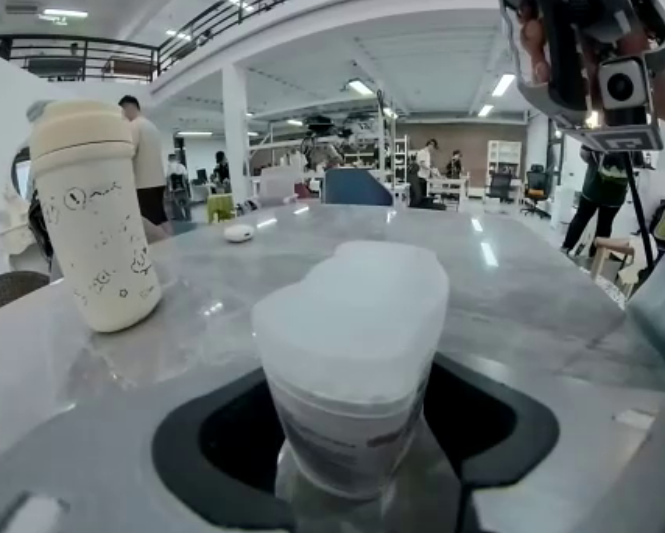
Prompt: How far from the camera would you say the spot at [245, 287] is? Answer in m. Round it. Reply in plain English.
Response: The camera sees the spot at [245, 287] at a depth of 0.24 m.

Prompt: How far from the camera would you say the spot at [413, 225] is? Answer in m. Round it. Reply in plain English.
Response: The camera sees the spot at [413, 225] at a depth of 0.43 m.

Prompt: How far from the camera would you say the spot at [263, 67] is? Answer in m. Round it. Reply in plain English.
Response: The camera sees the spot at [263, 67] at a depth of 3.06 m.

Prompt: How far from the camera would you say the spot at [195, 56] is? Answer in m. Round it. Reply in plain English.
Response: The camera sees the spot at [195, 56] at a depth of 2.50 m.

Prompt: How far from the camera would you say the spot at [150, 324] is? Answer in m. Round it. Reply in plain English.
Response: The camera sees the spot at [150, 324] at a depth of 0.18 m.

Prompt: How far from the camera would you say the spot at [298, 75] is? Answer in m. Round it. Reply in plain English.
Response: The camera sees the spot at [298, 75] at a depth of 3.47 m.

